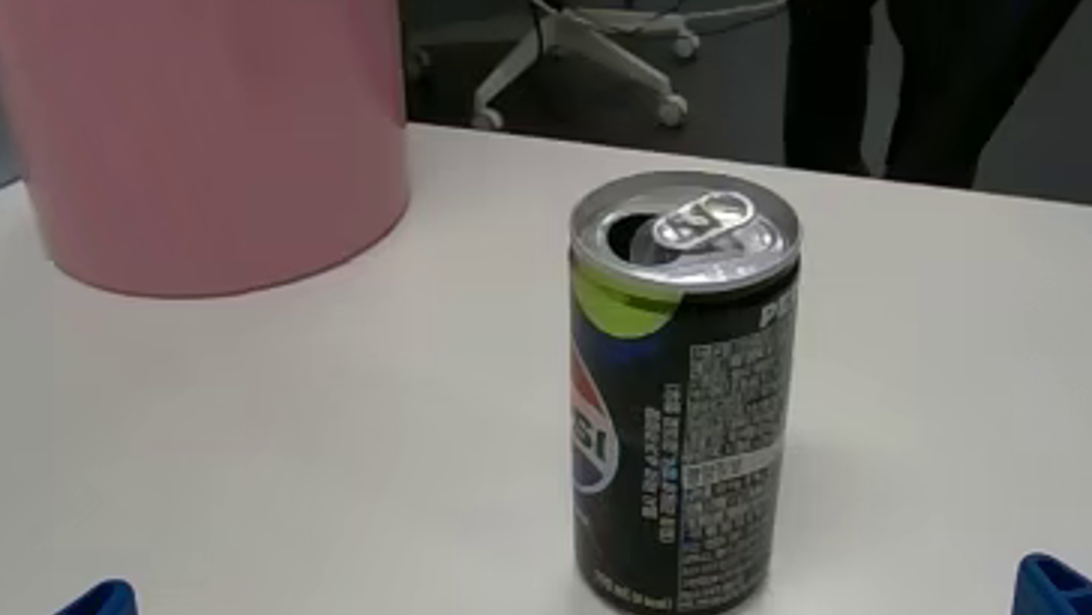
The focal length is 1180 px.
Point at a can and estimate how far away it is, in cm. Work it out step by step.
Pixel: (682, 400)
Endpoints: (571, 399), (787, 399)
Span in pixels = 787 - 571 = 216 px
Actual span ≈ 5.0 cm
Depth = focal length · actual span / span in pixels = 1180 · 5.0 / 216 = 27.3 cm
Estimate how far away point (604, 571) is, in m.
0.298
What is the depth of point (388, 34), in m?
0.446
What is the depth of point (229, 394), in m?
0.385
